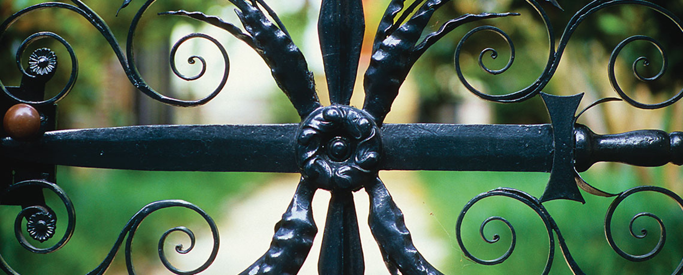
Question: What width must the gripper clear to close on the center rosette near x=339, y=147? Measure in inches. Round it. Leave out the unit.
Answer: 4

